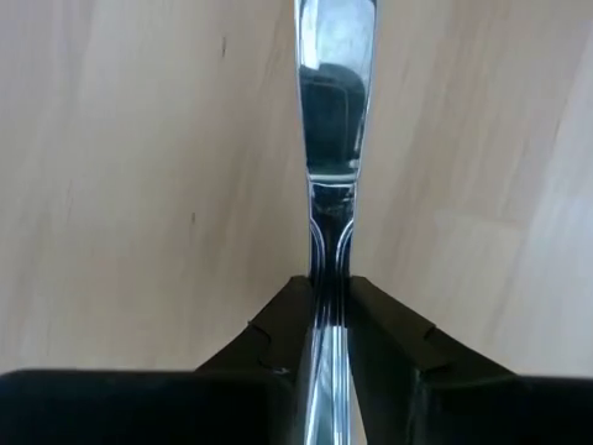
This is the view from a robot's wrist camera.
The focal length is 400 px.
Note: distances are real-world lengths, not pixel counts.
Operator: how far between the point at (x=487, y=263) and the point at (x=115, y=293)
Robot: The actual distance between the point at (x=487, y=263) and the point at (x=115, y=293) is close to 11 cm.
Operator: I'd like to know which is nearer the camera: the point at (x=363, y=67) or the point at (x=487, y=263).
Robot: Of the point at (x=363, y=67) and the point at (x=487, y=263), the one in front from the camera's view is the point at (x=363, y=67).
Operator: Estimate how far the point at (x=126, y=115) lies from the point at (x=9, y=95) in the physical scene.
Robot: Measured point to point, the point at (x=9, y=95) and the point at (x=126, y=115) are 3 cm apart.
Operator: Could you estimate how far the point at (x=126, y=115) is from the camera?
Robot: The range from the camera to the point at (x=126, y=115) is 10 cm.
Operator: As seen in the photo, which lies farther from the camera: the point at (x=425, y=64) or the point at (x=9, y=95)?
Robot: Looking at the point at (x=425, y=64) and the point at (x=9, y=95), the one further back is the point at (x=425, y=64).
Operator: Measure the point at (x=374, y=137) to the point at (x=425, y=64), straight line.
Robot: The point at (x=425, y=64) lies at a distance from the point at (x=374, y=137) of about 3 cm.
